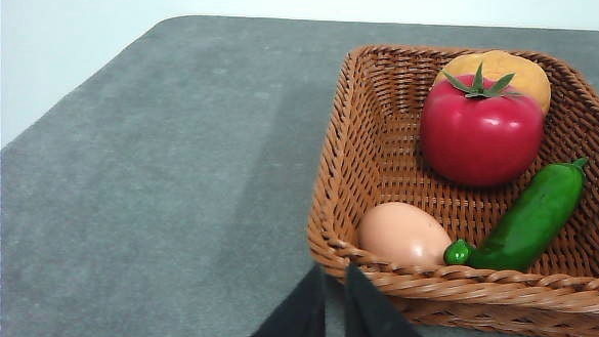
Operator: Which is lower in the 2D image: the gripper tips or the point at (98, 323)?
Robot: The point at (98, 323)
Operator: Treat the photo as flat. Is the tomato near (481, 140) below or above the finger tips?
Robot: Above
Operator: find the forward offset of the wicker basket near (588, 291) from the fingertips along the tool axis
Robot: About 0.058 metres
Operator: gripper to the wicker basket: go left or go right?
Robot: Right
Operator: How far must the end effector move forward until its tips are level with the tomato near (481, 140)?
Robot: About 0.179 metres
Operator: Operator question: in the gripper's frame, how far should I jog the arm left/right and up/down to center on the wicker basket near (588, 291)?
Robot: Right 0.104 metres / down 0.045 metres
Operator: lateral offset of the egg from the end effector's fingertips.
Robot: Right 0.031 metres
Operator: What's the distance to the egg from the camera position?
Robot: About 0.242 metres
